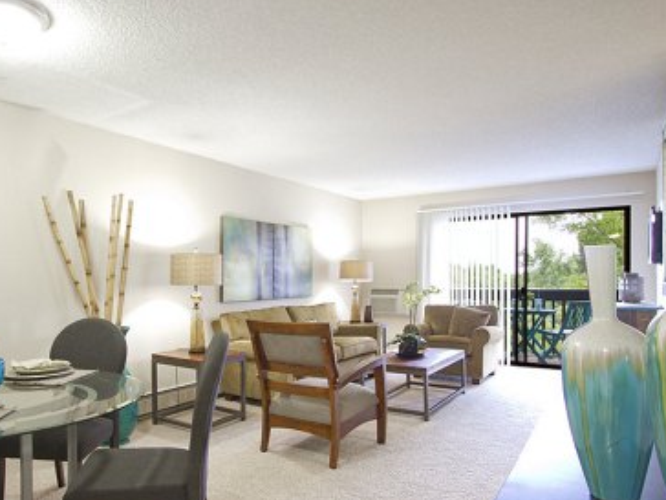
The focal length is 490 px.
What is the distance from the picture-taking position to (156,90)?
3053 mm

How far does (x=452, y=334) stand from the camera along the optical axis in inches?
236

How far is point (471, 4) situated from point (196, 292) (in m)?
3.04

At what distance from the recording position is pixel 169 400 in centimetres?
415

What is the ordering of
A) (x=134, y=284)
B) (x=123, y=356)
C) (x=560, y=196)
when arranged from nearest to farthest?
(x=123, y=356), (x=134, y=284), (x=560, y=196)

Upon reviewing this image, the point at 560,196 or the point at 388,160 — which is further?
the point at 560,196

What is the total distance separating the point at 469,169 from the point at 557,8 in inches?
131

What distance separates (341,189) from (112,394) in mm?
5326

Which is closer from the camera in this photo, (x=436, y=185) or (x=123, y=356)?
(x=123, y=356)

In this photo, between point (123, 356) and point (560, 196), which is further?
point (560, 196)

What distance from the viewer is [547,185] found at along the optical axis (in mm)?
6598

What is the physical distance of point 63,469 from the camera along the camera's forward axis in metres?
2.67

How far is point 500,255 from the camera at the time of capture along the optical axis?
6912mm

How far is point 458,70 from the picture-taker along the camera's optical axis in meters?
3.02

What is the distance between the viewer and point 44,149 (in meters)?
3.32

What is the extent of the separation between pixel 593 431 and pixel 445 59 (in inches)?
90.4

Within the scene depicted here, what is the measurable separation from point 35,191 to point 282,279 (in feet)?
9.98

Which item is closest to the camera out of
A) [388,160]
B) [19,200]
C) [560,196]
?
[19,200]

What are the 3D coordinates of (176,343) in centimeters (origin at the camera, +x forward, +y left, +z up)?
(432, 145, -86)

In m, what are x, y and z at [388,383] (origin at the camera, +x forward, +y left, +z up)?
(5.34, -0.57, -1.44)

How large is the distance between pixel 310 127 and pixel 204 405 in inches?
109

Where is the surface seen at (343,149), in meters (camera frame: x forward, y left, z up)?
(4.69, -0.06, 0.93)

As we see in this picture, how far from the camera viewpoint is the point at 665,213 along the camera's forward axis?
3602mm
